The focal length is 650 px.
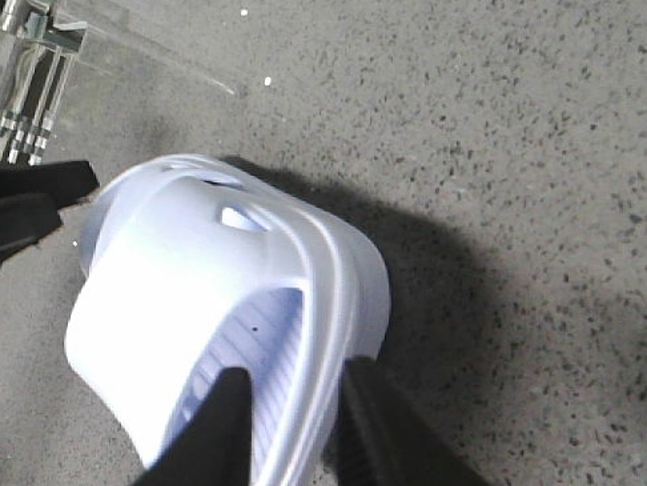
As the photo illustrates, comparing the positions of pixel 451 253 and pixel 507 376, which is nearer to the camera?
pixel 507 376

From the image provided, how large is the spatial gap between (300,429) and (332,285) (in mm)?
41

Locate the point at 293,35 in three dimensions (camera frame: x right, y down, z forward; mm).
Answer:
(-17, -120, 375)

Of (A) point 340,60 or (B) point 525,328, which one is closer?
(B) point 525,328

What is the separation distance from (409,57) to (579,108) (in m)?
0.094

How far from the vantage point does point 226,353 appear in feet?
0.647

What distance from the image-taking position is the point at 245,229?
0.215 metres

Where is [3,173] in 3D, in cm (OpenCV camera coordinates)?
(-19.9, -4.3, 39.8)

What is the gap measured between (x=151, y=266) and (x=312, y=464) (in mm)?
88

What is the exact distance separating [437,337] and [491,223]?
4.4cm

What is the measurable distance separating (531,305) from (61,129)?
675 millimetres

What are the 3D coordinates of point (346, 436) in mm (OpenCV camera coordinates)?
(4, 32, 109)

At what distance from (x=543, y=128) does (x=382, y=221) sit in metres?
0.075

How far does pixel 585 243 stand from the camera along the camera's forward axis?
199 millimetres

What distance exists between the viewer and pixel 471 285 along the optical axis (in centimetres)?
22.7

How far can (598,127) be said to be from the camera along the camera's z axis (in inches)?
8.12

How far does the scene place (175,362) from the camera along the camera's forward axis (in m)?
0.197

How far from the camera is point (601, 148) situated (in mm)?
203

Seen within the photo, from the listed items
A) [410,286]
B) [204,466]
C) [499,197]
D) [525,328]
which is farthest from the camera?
[410,286]

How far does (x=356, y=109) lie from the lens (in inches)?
12.08

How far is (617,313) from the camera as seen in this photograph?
186 millimetres

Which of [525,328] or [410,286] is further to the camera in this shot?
[410,286]

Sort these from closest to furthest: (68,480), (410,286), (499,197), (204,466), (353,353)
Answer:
(204,466)
(353,353)
(499,197)
(410,286)
(68,480)
